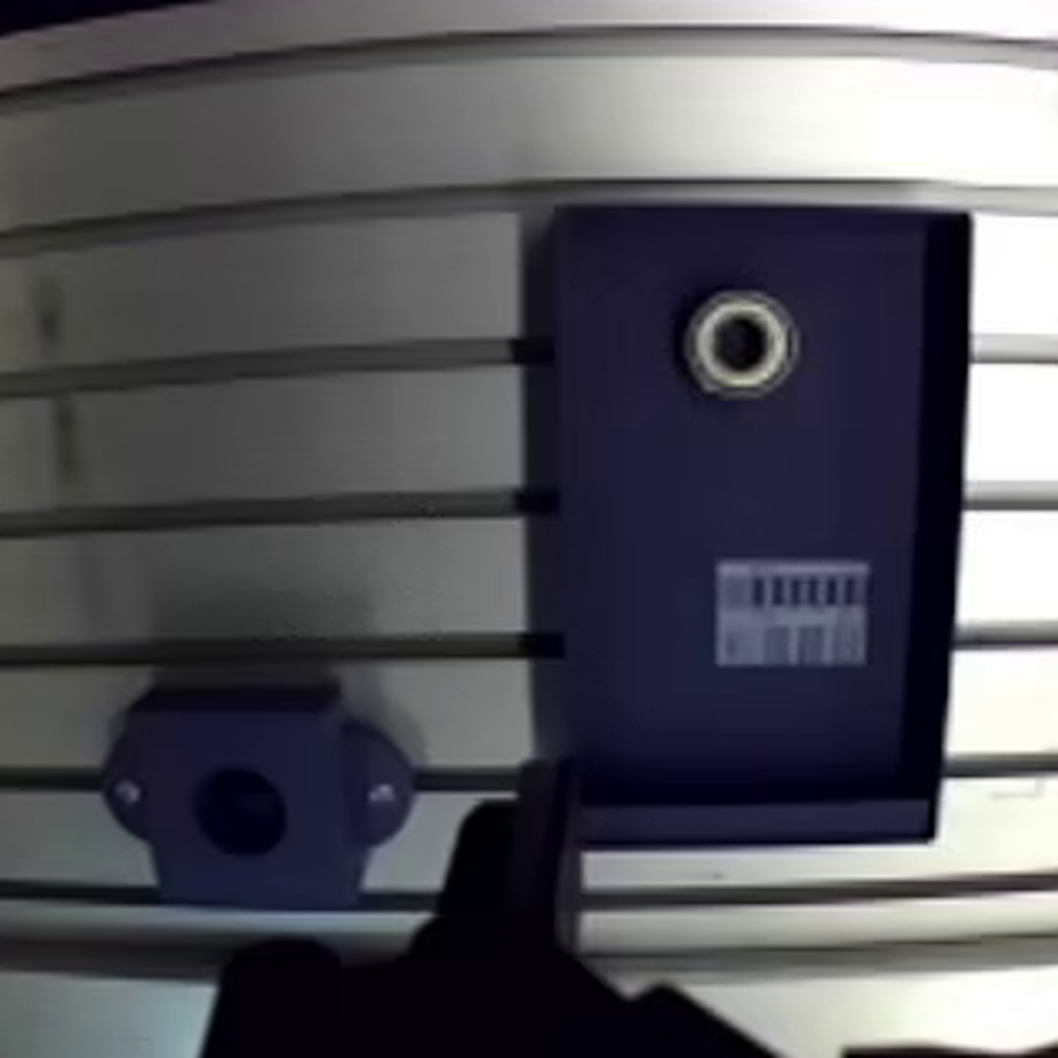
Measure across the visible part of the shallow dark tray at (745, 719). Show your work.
Physical size ~ 20.8 cm
Edges: (747, 208), (747, 842)
Size in pixels = 842 - 208 = 634 px
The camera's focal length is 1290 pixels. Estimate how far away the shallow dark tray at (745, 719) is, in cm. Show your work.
Depth = focal length * physical size / size in pixels = 1290 * 20.8 / 634 = 42.3 cm
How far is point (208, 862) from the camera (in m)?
0.434
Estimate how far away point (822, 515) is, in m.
0.418
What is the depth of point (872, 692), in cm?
43.8
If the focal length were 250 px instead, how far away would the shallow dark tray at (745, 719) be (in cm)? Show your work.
Depth = focal length * physical size / size in pixels = 250 * 20.8 / 634 = 8.2 cm
